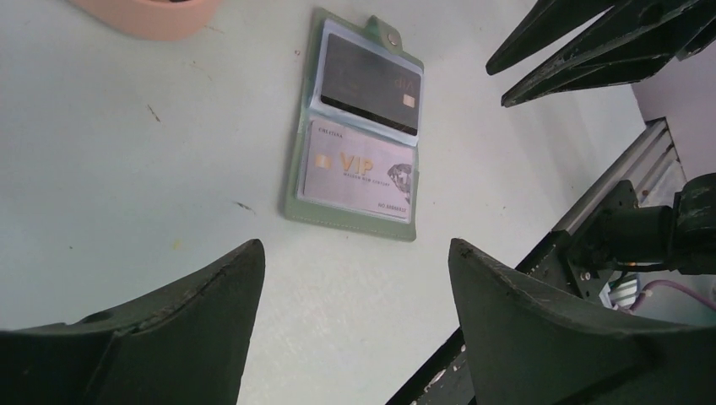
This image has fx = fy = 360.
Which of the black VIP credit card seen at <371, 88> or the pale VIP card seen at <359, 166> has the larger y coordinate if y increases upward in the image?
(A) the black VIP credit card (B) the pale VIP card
A
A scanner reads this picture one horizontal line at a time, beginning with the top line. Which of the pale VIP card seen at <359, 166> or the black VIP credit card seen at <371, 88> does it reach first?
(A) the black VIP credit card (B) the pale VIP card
A
